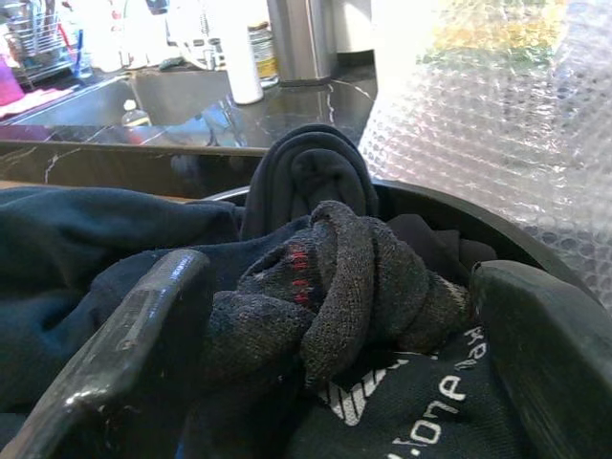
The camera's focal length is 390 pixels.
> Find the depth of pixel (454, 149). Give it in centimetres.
It's roughly 23.3 centimetres from the lens.
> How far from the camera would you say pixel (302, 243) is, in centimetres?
The camera is 13.0 centimetres from pixel (302, 243).
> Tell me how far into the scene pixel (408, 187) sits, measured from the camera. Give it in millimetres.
It's roughly 223 millimetres from the lens.
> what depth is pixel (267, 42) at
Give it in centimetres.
Maybe 72.0 centimetres.
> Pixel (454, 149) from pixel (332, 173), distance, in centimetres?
Roughly 7.8 centimetres.
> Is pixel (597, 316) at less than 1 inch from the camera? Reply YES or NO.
NO.
